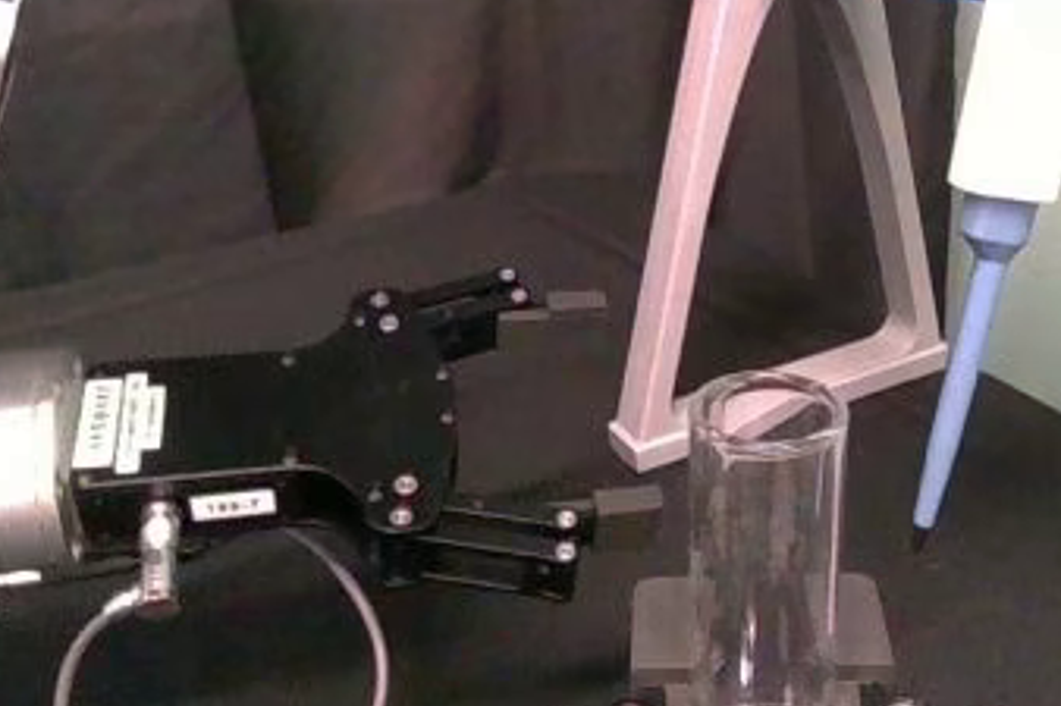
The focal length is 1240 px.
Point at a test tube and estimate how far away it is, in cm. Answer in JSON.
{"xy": [764, 425], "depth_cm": 14.1}
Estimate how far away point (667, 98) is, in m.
0.85
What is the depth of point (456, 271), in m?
0.70
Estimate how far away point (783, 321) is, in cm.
63.6
